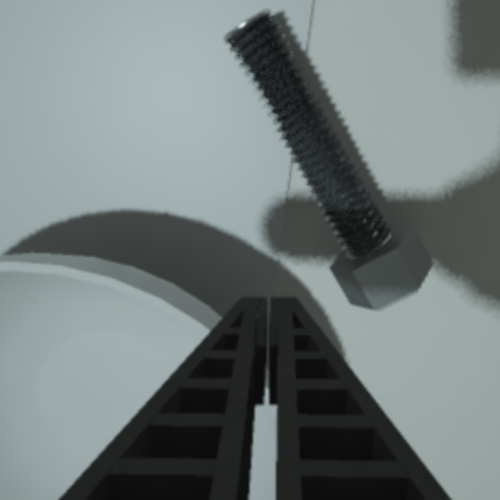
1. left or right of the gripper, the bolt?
Right.
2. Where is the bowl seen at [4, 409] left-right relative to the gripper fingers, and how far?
12.6 centimeters left.
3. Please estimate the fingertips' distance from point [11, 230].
15.1 centimeters.
